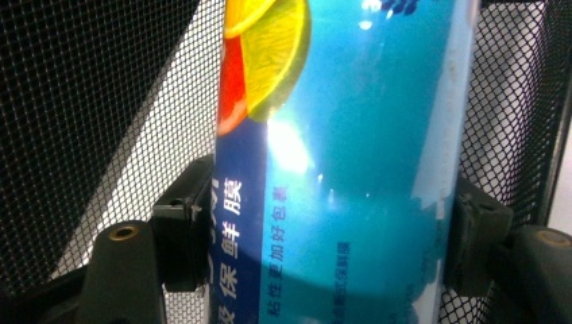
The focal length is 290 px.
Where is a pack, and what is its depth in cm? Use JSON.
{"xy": [364, 169], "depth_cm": 5.5}
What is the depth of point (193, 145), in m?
0.22
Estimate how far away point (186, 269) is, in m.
0.07
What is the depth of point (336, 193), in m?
0.06
